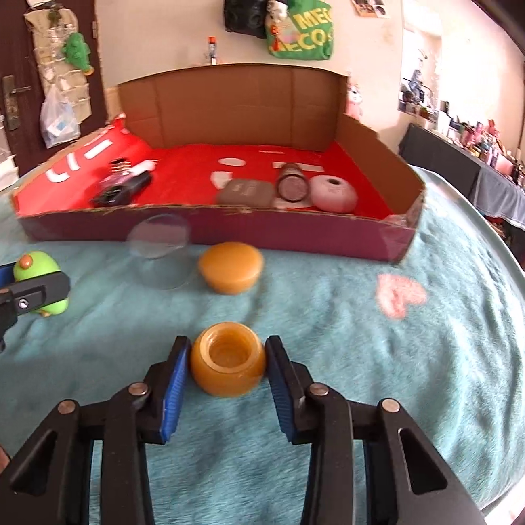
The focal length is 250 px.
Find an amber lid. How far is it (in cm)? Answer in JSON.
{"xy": [231, 266], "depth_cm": 14.6}
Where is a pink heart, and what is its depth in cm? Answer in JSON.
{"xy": [400, 292], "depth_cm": 14.6}
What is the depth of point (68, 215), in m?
0.164
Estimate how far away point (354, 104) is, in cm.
92.7
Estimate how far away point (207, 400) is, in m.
0.108
